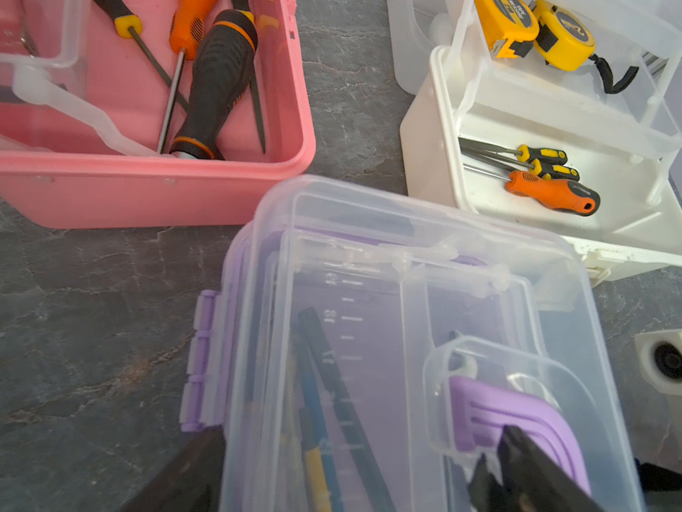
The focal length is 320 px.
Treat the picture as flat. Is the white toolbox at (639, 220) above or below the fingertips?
above
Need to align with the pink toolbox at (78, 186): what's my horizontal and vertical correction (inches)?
4.8 inches to the left / 2.0 inches up
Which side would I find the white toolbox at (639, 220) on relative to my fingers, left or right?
right
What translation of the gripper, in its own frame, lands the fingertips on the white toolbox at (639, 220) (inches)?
11.7 inches to the right / 1.0 inches down / 10.0 inches forward
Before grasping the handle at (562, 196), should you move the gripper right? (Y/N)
Y
